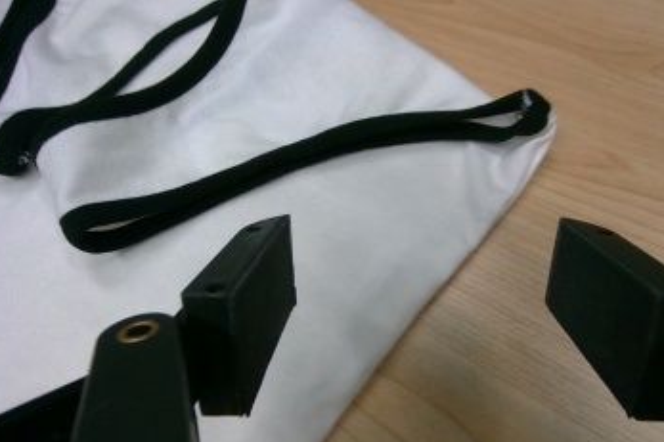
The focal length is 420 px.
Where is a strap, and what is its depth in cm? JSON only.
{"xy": [108, 224], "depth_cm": 15.5}
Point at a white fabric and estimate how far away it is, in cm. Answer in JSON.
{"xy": [397, 207], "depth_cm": 15.2}
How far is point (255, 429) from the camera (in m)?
0.120
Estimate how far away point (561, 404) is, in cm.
11.7
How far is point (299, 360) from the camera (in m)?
0.127
